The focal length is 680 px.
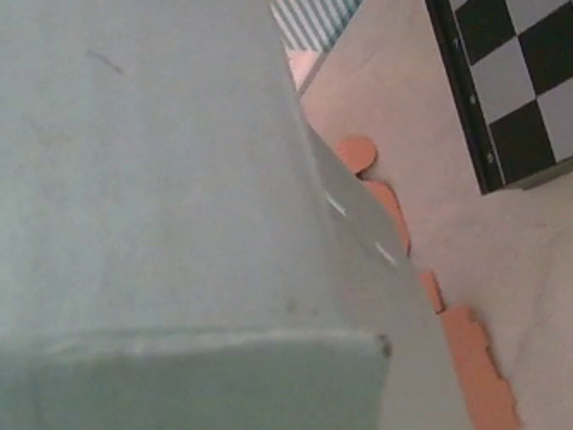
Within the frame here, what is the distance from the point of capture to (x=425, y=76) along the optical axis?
53.3 cm

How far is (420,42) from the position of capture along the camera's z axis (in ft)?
1.75

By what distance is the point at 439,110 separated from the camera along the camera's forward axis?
0.52 meters

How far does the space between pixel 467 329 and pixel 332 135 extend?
235mm

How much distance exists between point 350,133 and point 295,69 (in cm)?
9.2

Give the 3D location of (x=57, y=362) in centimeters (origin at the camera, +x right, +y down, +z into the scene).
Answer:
(-1.7, 1.1, 4.8)

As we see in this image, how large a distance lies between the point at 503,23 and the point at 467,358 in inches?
9.42

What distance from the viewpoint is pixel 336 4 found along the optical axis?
598 mm

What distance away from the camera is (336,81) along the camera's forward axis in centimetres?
63.5

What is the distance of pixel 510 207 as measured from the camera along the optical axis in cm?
47.4

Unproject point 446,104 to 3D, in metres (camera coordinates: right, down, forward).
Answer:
(0.121, -0.084, 0.517)

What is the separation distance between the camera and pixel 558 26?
0.38m

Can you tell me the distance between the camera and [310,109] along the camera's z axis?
67.7 centimetres

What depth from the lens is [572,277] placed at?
436 millimetres

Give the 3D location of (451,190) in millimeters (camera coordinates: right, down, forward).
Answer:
(125, -19, 520)
